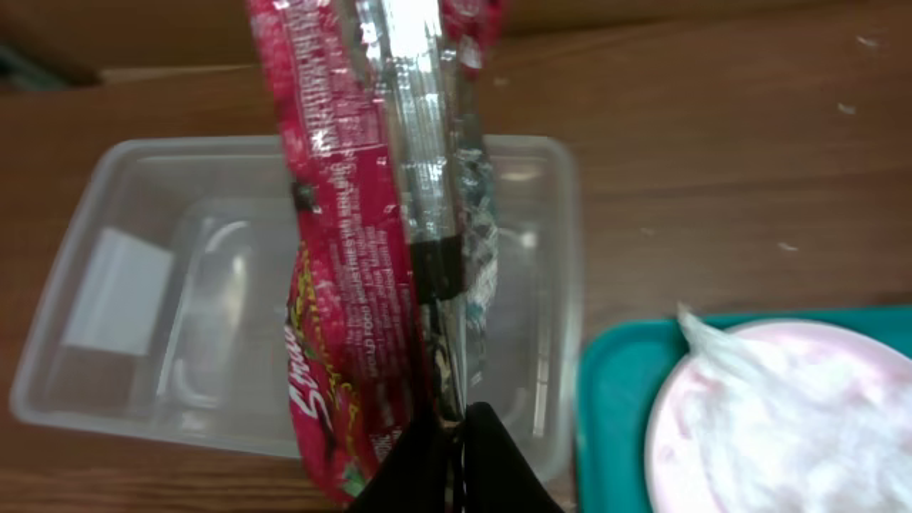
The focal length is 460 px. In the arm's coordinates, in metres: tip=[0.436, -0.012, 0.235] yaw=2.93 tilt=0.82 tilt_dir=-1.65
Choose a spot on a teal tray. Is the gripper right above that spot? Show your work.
Teal tray: at (631, 356)
Where the gripper would land: (503, 429)
Offset right in the picture ≈ 0.089 m
Offset up in the picture ≈ 0.047 m
Picture right, in the arm's axes = (cos(yaw), sin(yaw)) = (cos(2.93), sin(2.93)) = (-0.978, 0.210)
Picture up, in the arm's axes = (-sin(yaw), cos(yaw)) = (-0.210, -0.978)
Move = offset right × picture right + offset up × picture up = 0.089 × (-0.978, 0.210) + 0.047 × (-0.210, -0.978) = (-0.097, -0.027) m
New position = tip + move = (0.436, -0.012) + (-0.097, -0.027) = (0.339, -0.039) m
Length of the move = √((-0.097)² + (-0.027)²) = 0.101 m
Lined up (within 0.02 m)? 0.101 ≥ 0.02, so no
